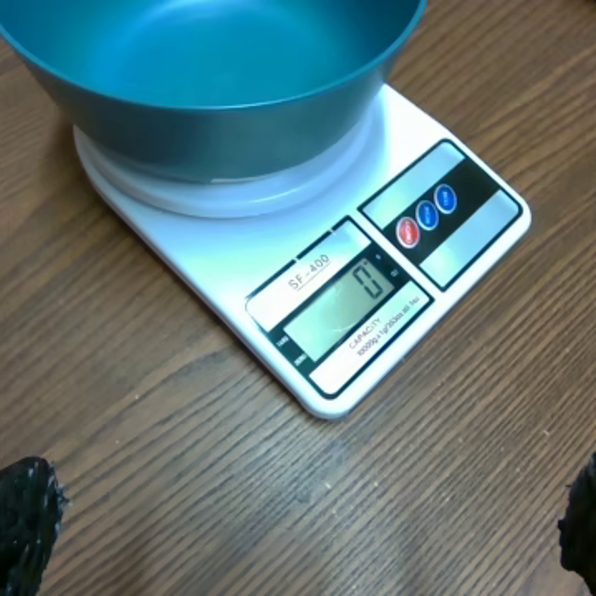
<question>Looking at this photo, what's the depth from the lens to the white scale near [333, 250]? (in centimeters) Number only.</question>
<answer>24.0</answer>
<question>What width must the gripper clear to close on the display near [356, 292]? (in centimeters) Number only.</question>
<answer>2.1</answer>
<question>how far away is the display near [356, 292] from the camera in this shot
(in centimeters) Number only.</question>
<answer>23.5</answer>
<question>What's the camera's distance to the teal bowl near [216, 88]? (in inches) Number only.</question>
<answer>9.9</answer>
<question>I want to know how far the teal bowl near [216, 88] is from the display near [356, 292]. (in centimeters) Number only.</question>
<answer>11.6</answer>
